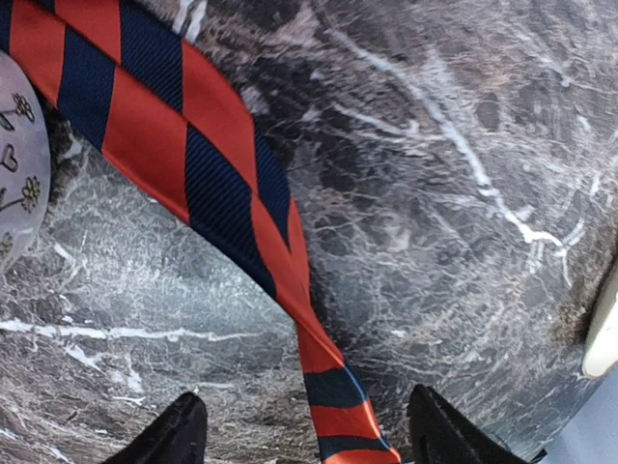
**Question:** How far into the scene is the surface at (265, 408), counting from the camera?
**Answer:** 16.0 centimeters

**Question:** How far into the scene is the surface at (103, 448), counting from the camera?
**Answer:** 15.6 centimeters

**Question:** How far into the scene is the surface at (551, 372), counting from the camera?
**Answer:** 23.5 centimeters

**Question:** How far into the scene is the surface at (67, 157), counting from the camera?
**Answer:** 9.3 centimeters

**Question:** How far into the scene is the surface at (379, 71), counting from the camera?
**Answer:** 10.4 centimeters

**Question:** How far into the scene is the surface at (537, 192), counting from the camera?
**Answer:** 14.1 centimeters

